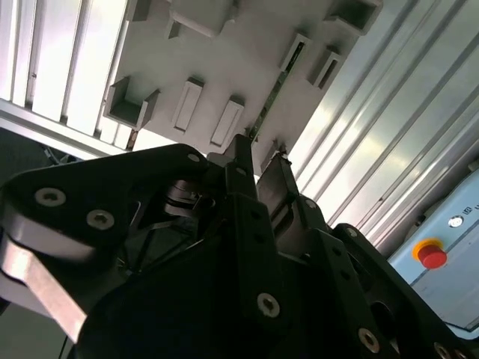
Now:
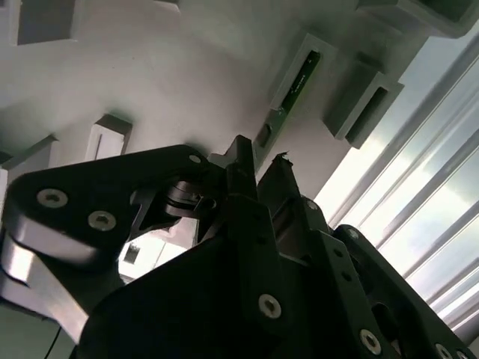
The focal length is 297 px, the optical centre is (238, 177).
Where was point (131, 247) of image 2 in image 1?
hidden
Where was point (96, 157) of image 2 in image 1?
[183, 101]
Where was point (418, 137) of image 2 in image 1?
[361, 91]
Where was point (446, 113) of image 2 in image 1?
[375, 77]
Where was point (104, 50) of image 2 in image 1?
[193, 42]
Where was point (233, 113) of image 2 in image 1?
[259, 76]
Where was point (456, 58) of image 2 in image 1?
[376, 46]
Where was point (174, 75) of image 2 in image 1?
[228, 55]
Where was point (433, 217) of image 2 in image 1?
[375, 142]
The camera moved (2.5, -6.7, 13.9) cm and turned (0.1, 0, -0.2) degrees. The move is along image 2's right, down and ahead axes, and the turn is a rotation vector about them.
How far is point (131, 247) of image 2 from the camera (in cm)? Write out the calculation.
Same point in image 1: hidden, so can't triangulate
Depth ≈ 22.7 cm
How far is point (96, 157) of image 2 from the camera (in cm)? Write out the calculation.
Same point in image 1: (183, 101)
Lens distortion: small
Without the rotation = (183, 101) rotated by (-0.1, 0, 0.2) degrees = (183, 101)
Shift in x = 183 - 96 = 87 px
Pixels from centre = 183 - 238 = -55 px
Depth = (focal length · move right - pixels from centre · move ahead) / shift = (297 · 2.5 - (-55) · 13.9) / 87 = (742.5 - (-764.5)) / 87 = 1507 / 87 = 17.3 cm
